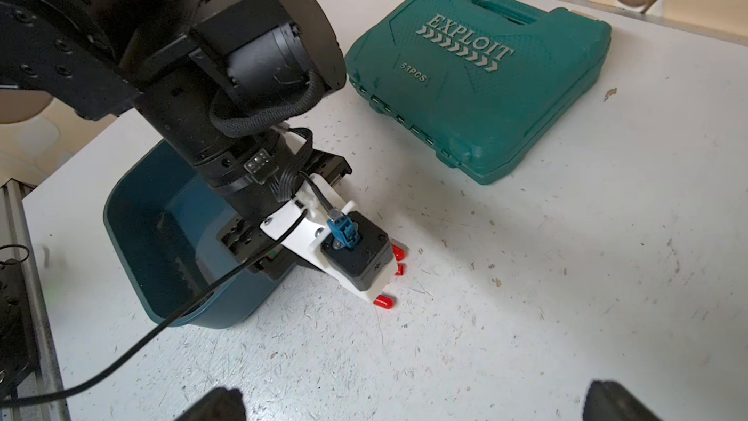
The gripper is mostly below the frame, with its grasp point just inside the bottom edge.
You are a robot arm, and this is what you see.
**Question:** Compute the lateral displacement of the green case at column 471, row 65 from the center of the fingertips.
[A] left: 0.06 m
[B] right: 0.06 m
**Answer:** B

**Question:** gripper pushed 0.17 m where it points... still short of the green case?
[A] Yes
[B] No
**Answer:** A

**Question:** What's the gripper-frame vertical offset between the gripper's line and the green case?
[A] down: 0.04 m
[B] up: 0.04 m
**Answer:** B

